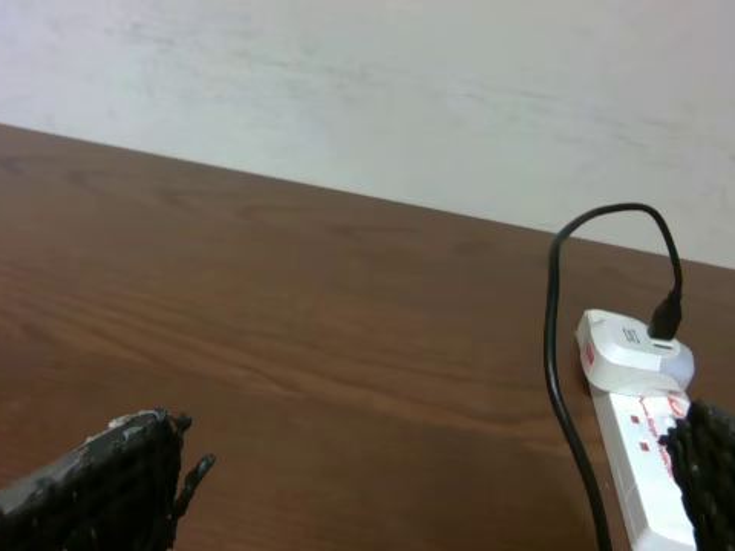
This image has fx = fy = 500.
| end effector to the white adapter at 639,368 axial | 20.2cm. |
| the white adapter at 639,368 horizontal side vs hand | Right. |
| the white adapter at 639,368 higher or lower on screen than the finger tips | Higher. |
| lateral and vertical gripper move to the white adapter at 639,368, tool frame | Right 14.5cm; down 12.2cm. |
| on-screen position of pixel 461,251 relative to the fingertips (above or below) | Above. |
